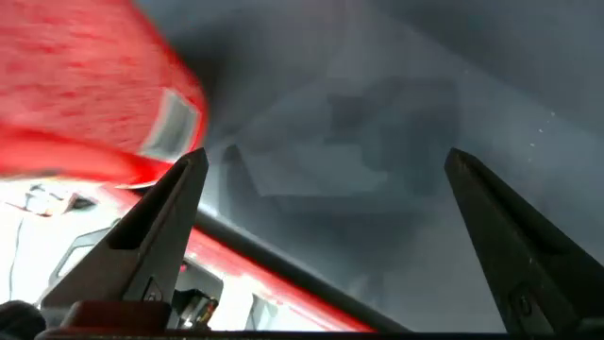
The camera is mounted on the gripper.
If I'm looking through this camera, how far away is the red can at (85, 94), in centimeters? 7.7
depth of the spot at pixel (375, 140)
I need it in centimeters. 14.9
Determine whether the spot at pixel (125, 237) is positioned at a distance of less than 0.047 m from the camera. no
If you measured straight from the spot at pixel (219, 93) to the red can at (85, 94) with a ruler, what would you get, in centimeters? 7.2
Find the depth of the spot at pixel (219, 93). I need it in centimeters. 14.5
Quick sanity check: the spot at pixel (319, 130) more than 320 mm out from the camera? no
